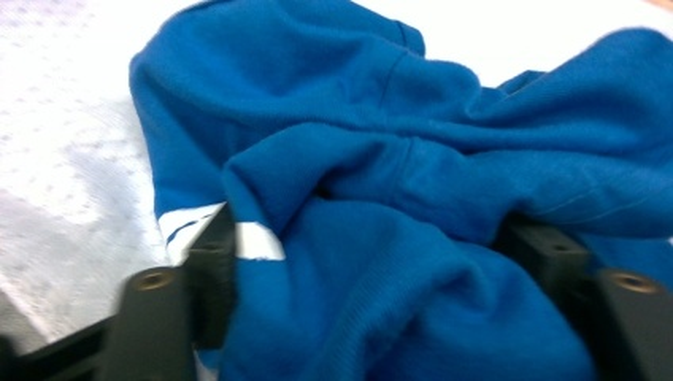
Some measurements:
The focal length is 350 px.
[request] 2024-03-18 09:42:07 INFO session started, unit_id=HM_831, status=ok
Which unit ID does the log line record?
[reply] The log line records the unit ID HM_831.
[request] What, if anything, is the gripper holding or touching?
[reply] A crumpled blue cloth item
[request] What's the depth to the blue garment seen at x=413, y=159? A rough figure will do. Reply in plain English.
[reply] The camera is separated from the blue garment seen at x=413, y=159 by 8 cm.
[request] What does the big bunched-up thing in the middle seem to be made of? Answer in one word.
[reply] Fabric
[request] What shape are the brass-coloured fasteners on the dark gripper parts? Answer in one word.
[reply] Round
